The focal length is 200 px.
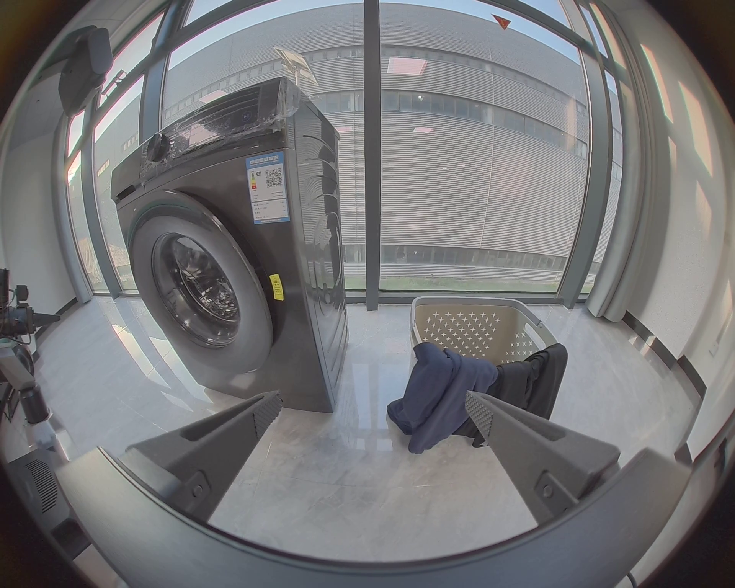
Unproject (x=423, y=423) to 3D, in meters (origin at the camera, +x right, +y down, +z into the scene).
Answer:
(0.127, 0.297, 0.399)

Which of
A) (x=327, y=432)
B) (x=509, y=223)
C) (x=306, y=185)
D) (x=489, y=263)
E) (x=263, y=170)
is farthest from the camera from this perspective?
(x=489, y=263)

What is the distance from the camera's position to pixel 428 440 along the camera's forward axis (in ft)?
1.33

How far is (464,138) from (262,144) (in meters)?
1.04

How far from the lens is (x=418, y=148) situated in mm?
848

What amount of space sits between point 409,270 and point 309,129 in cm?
96.4

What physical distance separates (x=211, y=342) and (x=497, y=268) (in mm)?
1468

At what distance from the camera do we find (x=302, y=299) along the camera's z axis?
14.45 inches

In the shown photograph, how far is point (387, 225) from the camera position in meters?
1.06

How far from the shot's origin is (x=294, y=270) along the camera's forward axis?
33.7cm

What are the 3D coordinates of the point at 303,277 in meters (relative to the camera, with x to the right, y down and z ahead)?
(-0.116, -0.029, 0.349)

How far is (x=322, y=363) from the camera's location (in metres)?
0.48

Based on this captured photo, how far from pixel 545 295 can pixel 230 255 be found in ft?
5.85

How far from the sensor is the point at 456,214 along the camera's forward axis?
39.58 inches

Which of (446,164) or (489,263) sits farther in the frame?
(489,263)

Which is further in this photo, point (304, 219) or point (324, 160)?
point (324, 160)

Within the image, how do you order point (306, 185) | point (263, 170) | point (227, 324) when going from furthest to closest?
1. point (227, 324)
2. point (306, 185)
3. point (263, 170)

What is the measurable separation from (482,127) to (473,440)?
1378 millimetres

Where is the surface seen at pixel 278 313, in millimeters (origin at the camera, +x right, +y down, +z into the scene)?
(-181, 40, 385)

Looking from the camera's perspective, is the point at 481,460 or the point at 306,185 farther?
the point at 481,460

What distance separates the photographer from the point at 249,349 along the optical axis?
39.6 cm

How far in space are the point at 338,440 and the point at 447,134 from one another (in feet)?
4.50

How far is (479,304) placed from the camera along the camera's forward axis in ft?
1.86
